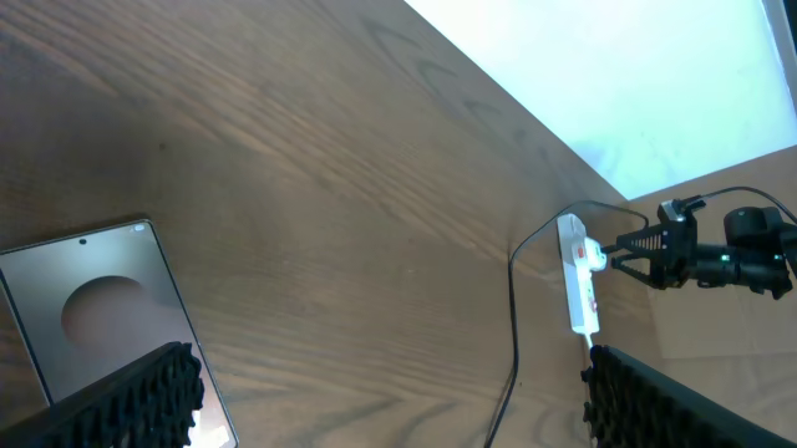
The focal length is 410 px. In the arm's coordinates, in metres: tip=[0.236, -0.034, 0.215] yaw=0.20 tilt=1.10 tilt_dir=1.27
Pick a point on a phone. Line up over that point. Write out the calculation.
Phone: pixel (90, 286)
Where the gripper would land: (144, 391)
Error right in the image ≈ -0.045 m
Error up in the image ≈ 0.056 m
Image right, in the arm's axes = (cos(yaw), sin(yaw)) = (cos(0.20), sin(0.20)) = (0.980, 0.199)
Image up, in the arm's axes = (-sin(yaw), cos(yaw)) = (-0.199, 0.980)
Move = error right × image right + error up × image up = -0.045 × (0.980, 0.199) + 0.056 × (-0.199, 0.980) = (-0.055, 0.046) m
New position = tip + move = (0.236, -0.034) + (-0.055, 0.046) = (0.181, 0.012) m
Distance to move = √((-0.055)² + 0.046²) = 0.072 m
Already lined up (within 0.02 m)? 0.072 ≥ 0.02, so no
